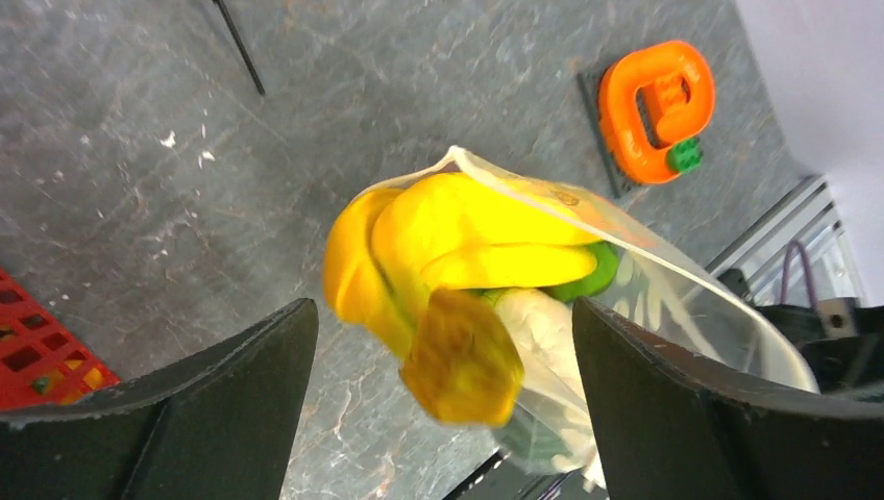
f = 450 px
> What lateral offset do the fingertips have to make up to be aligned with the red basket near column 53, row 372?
7.7 in left
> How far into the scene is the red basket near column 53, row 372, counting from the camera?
About 8.8 in
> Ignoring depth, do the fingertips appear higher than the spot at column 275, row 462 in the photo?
Yes
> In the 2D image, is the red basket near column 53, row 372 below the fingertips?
Yes
